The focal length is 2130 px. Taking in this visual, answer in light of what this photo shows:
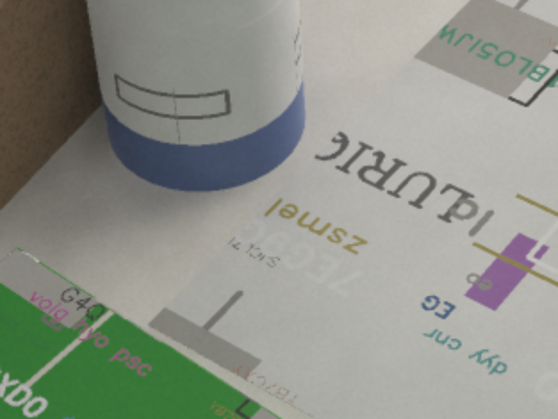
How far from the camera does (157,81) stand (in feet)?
1.508

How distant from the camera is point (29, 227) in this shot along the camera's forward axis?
0.478 meters

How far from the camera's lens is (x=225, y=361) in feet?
1.470

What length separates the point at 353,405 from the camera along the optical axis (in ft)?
1.438

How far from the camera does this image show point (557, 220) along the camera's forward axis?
47.1 centimetres

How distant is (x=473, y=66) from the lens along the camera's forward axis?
0.506 metres
